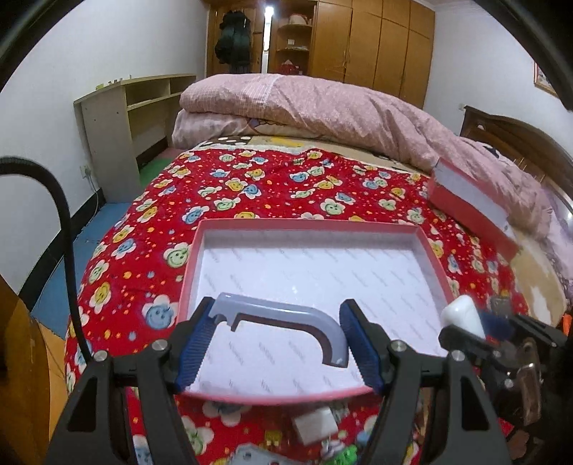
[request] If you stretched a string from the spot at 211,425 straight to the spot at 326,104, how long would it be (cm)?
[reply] 79.3
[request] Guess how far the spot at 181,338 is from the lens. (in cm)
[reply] 7.9
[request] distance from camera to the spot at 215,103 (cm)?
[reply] 57.7
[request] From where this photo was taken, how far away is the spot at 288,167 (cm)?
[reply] 42.2
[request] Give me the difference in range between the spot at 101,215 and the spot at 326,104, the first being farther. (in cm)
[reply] 44.7
